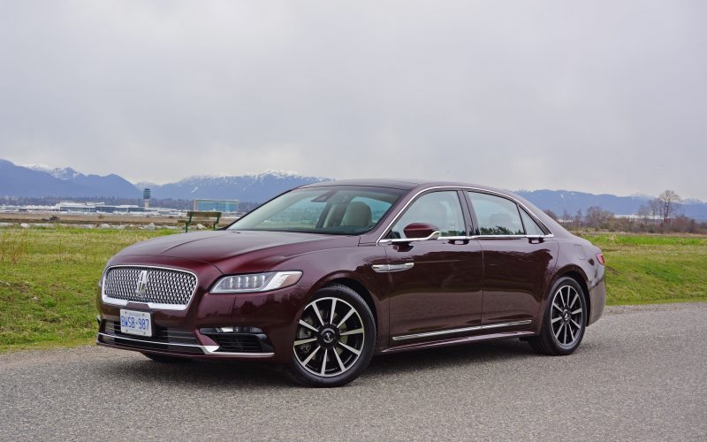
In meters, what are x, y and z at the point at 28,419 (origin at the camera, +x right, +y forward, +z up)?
(-2.06, 5.61, -1.26)

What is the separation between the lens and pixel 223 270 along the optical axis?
21.4 ft

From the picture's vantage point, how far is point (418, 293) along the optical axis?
299 inches

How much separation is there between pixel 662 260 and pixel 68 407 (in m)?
24.7

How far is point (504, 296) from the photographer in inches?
334

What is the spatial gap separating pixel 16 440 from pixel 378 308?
308cm

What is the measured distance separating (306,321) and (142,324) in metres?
1.23

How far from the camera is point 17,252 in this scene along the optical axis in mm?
16891

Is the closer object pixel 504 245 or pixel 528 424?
pixel 528 424

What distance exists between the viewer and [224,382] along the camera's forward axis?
7055mm

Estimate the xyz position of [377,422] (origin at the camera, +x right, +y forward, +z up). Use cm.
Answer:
(16, 582, -132)

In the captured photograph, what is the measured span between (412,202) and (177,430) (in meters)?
3.30

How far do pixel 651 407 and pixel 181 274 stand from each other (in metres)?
3.62

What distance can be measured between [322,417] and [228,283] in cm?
128

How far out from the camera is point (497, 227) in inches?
341

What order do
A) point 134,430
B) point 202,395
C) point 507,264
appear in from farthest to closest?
point 507,264 > point 202,395 > point 134,430

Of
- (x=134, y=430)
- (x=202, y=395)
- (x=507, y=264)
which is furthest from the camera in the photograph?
(x=507, y=264)

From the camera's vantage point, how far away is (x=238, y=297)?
255 inches

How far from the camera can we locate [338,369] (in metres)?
6.99

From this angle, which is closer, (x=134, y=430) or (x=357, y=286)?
(x=134, y=430)

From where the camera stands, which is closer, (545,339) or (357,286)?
(357,286)

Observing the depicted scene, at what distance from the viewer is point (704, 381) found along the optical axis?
7809 mm

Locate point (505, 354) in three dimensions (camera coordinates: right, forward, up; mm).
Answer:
(1590, 9242, -1387)
